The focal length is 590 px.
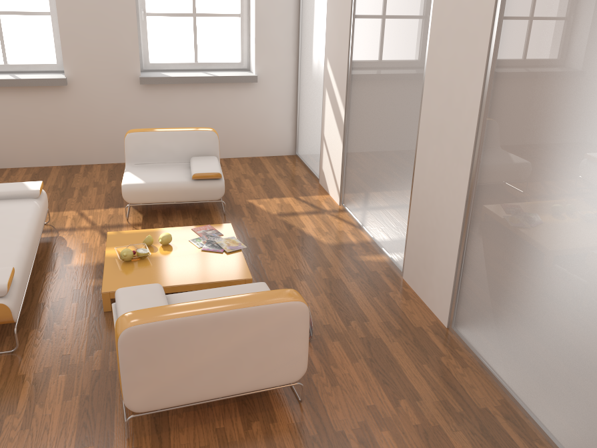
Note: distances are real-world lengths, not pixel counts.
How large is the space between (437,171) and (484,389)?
4.49 ft

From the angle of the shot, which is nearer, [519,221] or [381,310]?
[519,221]

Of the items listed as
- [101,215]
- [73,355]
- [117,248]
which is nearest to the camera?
[73,355]

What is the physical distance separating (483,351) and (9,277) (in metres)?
2.80

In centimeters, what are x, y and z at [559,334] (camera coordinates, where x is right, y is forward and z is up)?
(123, 280, -52)

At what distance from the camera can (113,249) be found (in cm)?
443

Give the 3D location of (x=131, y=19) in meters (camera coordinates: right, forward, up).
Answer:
(-1.81, 6.38, 2.22)

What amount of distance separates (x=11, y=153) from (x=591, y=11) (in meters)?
6.06

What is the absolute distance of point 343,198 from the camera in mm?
5759

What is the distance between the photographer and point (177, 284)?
13.0ft

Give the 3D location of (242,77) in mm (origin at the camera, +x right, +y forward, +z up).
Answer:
(-649, 6840, 1702)

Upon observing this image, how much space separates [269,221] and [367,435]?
278 cm

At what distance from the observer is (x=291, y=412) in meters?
3.07

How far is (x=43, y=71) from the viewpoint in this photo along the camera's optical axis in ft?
21.9

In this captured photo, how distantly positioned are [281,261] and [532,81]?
2.42 metres

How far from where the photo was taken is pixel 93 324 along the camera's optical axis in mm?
3769

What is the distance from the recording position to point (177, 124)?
22.8 ft

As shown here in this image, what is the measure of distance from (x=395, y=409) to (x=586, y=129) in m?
1.66

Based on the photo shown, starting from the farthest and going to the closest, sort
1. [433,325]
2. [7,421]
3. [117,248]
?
1. [117,248]
2. [433,325]
3. [7,421]

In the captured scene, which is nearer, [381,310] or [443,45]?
[443,45]

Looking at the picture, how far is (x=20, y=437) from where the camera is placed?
2.84 meters

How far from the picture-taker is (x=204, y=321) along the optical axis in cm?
270

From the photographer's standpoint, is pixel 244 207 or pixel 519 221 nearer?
pixel 519 221
